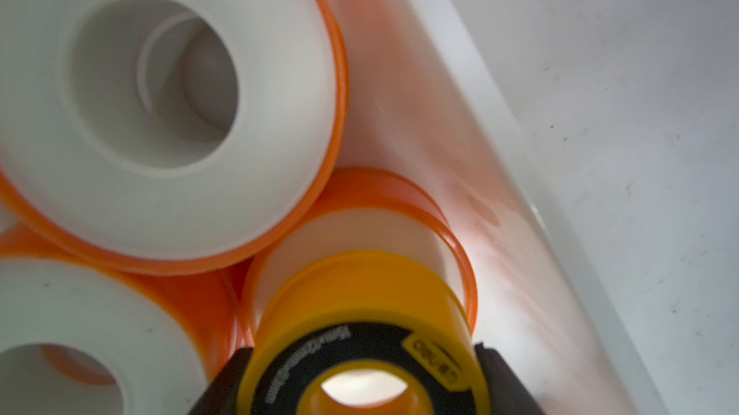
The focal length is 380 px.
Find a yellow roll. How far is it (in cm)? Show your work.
Position in the image: (367, 311)
Opposite edges: (246, 372), (481, 372)
Size in the image = 481 - 246 = 235 px
True size ≈ 4.6 cm
Depth = focal length × true size / size in the image = 380 × 4.6 / 235 = 7.4 cm
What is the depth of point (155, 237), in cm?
7.6
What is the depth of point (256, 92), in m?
0.071
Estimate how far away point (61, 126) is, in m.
0.070
